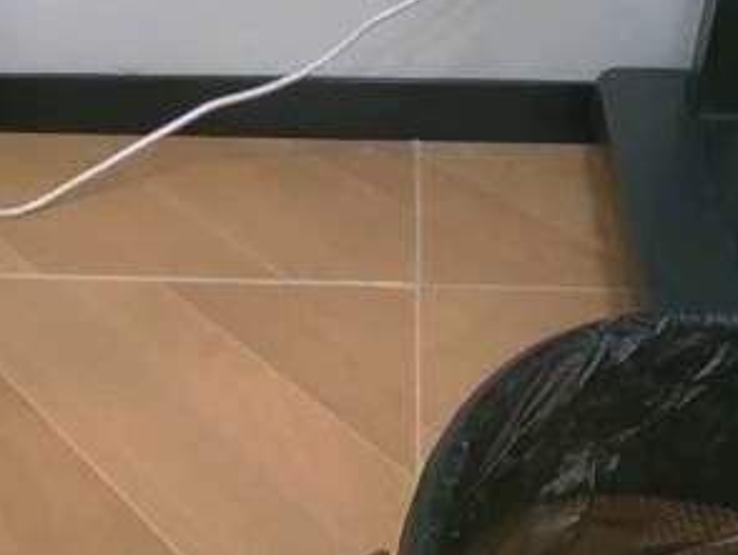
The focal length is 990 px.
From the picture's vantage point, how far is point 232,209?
864 mm

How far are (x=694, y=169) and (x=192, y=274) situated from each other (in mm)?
391

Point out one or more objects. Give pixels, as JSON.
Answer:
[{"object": "white cable", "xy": [320, 61]}]

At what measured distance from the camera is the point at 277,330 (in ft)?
2.40

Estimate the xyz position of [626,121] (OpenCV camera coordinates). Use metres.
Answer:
(0.205, -0.122, 0.800)

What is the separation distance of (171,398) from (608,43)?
514 millimetres

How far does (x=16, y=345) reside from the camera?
28.07 inches

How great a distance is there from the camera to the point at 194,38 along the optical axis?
92.3 cm

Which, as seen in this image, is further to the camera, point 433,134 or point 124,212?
point 433,134

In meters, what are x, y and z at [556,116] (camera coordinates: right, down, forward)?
(0.175, -0.149, 0.944)

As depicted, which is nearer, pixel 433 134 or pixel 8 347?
pixel 8 347

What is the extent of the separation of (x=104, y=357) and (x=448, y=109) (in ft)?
1.36

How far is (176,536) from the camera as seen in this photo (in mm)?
572

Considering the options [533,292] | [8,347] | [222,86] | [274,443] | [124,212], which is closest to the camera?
[274,443]

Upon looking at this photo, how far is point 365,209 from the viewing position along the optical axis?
865 mm

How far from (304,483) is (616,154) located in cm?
35.2

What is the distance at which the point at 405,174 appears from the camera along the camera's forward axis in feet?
3.00

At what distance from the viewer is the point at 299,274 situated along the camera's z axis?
0.79 metres
